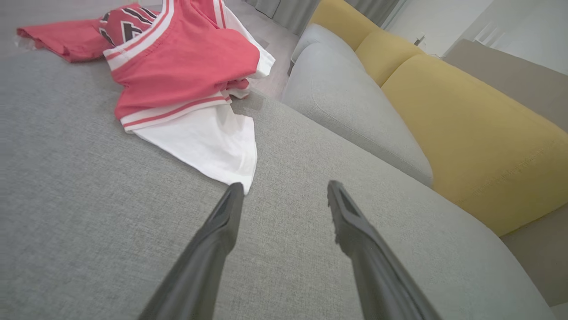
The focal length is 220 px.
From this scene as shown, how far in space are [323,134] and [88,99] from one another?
34.2 centimetres

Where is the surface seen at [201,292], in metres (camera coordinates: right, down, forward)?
(-0.023, 0.035, 0.060)

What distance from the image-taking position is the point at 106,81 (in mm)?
234

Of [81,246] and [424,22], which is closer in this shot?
[81,246]

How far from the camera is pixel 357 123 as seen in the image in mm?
675

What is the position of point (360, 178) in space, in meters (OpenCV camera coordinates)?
(0.123, 0.015, 0.348)

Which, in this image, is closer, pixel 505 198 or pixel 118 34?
pixel 118 34

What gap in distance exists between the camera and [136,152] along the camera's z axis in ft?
0.627

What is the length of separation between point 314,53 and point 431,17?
1686 millimetres

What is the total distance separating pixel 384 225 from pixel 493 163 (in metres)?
0.651

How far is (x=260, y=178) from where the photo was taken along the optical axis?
240 millimetres

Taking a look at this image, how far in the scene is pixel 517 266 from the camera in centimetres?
49.2

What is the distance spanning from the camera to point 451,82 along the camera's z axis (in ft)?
3.269

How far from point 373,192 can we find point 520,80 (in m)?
1.303

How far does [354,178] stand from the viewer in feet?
1.112

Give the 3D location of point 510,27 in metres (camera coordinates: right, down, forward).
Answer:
(1.528, -0.956, 1.348)

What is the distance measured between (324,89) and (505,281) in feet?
2.141

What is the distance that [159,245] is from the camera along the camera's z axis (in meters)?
0.154

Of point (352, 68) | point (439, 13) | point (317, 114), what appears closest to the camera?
point (317, 114)

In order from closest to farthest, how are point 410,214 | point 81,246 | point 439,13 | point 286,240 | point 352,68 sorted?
1. point 81,246
2. point 286,240
3. point 410,214
4. point 352,68
5. point 439,13

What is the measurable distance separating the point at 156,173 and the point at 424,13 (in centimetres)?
297.3

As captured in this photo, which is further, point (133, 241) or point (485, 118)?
point (485, 118)

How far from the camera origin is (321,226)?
0.236 m
